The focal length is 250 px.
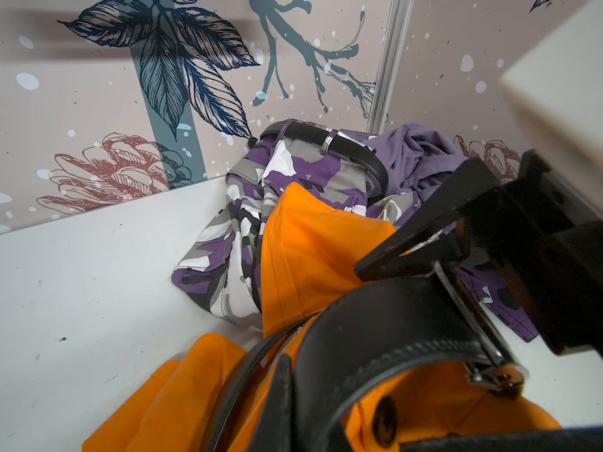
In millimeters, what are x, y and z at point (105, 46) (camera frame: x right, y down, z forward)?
(-329, -282, 413)

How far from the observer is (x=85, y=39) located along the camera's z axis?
396 millimetres

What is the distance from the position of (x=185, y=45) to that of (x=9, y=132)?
0.318 metres

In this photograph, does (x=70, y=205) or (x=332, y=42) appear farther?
(x=332, y=42)

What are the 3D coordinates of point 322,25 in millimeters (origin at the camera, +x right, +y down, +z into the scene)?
(49, -455, 606)

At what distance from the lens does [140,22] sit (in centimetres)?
42.4

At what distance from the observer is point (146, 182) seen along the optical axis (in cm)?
54.8

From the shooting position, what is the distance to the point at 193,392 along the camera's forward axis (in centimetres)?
20.1

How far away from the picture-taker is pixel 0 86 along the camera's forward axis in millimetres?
367

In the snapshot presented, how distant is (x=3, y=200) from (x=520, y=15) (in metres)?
0.997

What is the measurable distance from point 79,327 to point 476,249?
16.35 inches

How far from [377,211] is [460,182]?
1.039ft

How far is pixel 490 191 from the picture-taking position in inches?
4.45

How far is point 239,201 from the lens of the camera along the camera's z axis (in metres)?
0.408

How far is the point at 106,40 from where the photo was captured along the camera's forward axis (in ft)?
1.346

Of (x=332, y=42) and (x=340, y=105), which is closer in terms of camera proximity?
(x=332, y=42)

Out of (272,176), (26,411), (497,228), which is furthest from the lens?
(272,176)
